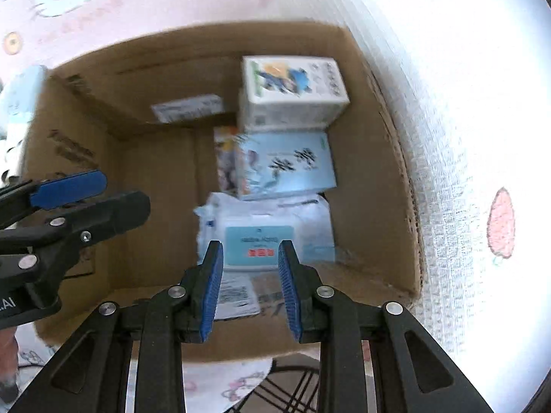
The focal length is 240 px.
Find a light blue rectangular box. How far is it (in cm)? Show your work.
Position in the image: (289, 163)
Edge pixels: (282, 132), (287, 196)
Span in pixels = √((287 - 282)² + (196 - 132)²) = 64 px
Actual span ≈ 5.7 cm
Depth = focal length × actual span / span in pixels = 240 × 5.7 / 64 = 21.4 cm
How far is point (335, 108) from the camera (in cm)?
17.4
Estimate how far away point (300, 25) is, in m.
0.156
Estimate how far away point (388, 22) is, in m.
0.130
